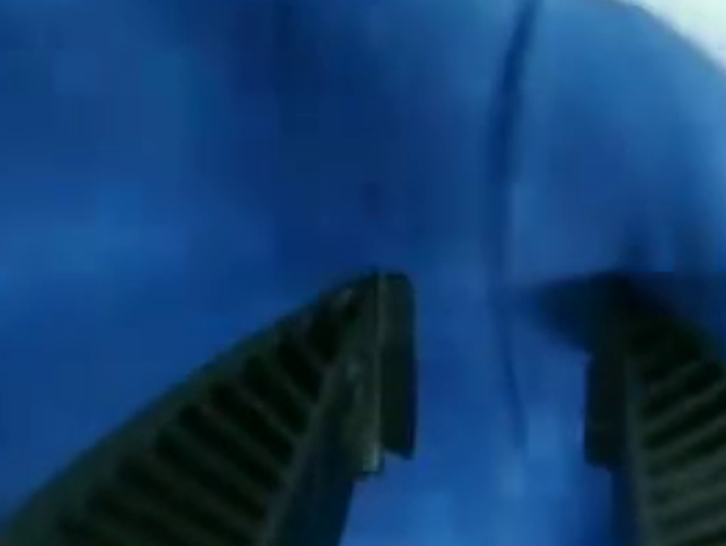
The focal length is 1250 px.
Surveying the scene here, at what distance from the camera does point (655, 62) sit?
0.130 m

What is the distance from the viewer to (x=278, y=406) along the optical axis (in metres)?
0.116

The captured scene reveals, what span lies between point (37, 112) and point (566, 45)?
5.9 cm

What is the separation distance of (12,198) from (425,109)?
0.158 feet

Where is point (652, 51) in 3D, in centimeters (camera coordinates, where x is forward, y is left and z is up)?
(13.0, -3.1, 2.4)

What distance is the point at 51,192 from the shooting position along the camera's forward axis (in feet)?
0.476

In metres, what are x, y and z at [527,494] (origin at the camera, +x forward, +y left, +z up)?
(0.152, -0.020, -0.026)

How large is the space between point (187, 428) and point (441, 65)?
47mm

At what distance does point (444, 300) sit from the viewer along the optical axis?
0.470 ft

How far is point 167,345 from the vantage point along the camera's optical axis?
0.492 ft

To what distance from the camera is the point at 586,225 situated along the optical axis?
137 mm

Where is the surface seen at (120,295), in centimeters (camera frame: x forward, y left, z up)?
(14.9, 2.8, -0.2)

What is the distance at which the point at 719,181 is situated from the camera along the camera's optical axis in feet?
0.437

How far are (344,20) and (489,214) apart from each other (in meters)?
0.027

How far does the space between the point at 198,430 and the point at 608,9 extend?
61 mm

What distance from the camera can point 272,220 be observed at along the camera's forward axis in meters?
0.144

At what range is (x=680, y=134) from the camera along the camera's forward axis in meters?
0.132
